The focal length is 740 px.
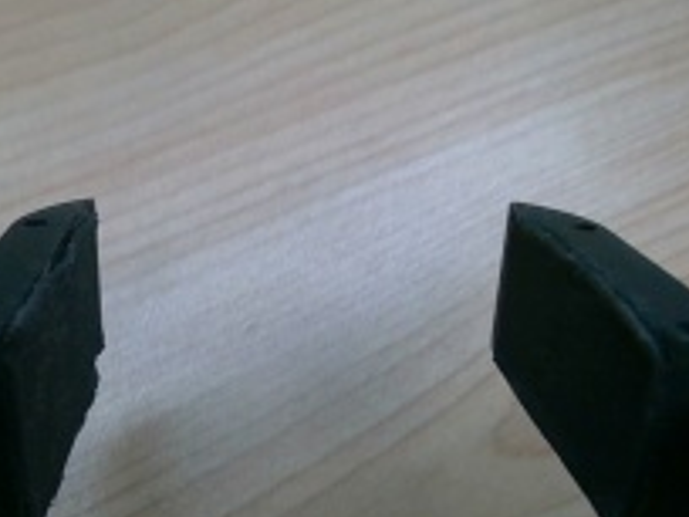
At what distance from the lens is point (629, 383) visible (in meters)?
0.078

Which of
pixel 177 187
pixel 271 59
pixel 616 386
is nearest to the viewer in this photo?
pixel 616 386

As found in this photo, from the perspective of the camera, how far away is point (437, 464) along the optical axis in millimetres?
122

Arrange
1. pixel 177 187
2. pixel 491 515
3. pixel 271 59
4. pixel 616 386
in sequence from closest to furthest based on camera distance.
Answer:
1. pixel 616 386
2. pixel 491 515
3. pixel 177 187
4. pixel 271 59

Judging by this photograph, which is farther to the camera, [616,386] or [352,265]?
[352,265]

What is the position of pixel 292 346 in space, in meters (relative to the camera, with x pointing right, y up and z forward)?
(-0.009, -0.015, 0.128)

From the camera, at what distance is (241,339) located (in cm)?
12.8

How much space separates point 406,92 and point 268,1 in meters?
0.041

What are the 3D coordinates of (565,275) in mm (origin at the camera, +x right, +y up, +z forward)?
(25, -2, 89)

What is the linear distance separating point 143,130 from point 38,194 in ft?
0.084

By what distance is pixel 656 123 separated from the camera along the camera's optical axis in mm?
166

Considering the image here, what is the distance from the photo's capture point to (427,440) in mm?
124

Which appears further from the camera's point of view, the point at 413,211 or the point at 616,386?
the point at 413,211

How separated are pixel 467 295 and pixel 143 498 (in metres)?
0.066

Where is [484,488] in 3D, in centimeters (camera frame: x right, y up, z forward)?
(2.1, -3.6, 12.1)

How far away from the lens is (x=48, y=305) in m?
0.076

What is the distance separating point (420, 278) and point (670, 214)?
0.174ft

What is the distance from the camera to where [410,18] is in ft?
0.572

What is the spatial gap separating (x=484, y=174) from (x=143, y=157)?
0.069 m

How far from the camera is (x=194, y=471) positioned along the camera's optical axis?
11.5 cm

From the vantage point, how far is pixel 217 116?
15.2 centimetres
